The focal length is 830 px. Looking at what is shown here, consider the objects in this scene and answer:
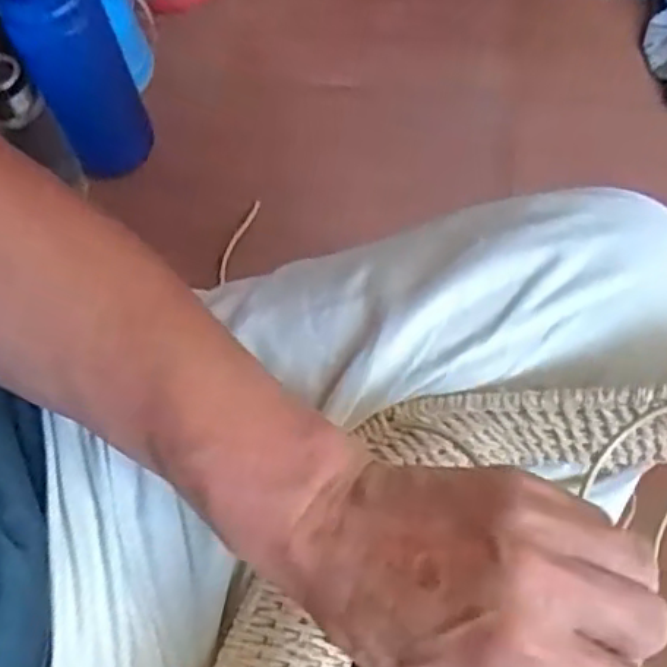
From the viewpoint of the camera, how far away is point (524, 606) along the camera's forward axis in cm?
26.2

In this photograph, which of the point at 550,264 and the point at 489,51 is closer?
the point at 550,264

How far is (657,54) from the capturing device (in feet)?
3.567

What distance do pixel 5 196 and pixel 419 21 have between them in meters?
0.967

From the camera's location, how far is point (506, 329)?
375 mm

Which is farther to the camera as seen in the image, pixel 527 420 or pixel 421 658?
pixel 527 420

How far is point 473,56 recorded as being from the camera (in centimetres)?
118.1

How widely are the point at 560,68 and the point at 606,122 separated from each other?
0.109 metres

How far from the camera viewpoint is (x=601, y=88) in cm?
112.3

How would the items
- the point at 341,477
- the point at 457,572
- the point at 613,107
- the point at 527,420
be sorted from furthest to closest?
the point at 613,107, the point at 527,420, the point at 341,477, the point at 457,572

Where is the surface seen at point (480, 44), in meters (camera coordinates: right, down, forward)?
(0.206, -0.401, 1.180)

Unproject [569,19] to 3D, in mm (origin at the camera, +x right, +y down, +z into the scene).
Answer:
(324, -428, 1158)

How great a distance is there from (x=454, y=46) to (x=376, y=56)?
0.127m

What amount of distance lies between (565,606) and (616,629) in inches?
0.87

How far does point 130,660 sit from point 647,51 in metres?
1.010

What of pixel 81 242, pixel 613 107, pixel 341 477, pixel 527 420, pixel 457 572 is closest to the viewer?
pixel 457 572

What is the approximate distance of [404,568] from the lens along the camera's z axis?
11.16 inches

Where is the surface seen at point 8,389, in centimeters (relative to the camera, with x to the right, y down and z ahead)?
(-14.3, 2.5, 36.8)

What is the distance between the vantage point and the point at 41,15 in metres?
0.878

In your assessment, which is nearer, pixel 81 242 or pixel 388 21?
pixel 81 242

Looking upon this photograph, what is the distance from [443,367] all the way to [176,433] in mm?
128

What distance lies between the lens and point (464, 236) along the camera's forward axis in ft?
1.303

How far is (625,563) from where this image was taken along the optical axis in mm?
287
